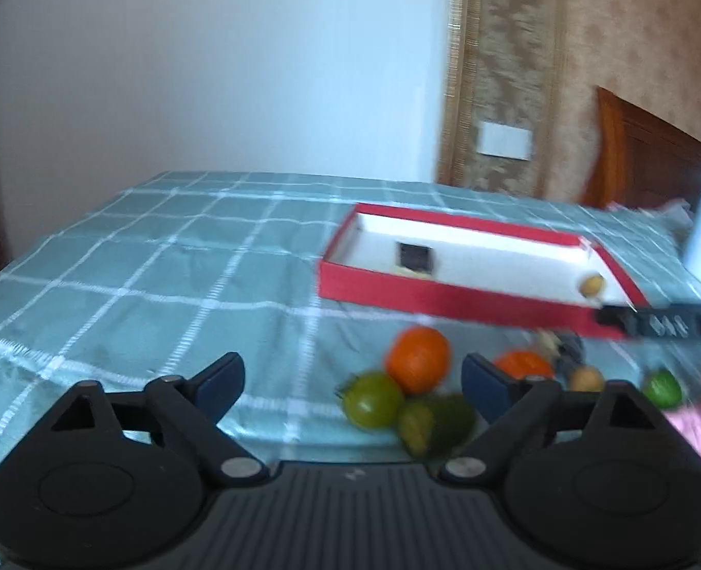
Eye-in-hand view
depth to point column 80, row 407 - 0.078 m
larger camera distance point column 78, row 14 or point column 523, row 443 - Point column 78, row 14
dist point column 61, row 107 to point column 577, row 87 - 1.502 m
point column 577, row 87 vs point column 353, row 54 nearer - Point column 353, row 54
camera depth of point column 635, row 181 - 1.045 m
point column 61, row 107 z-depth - 0.672 m
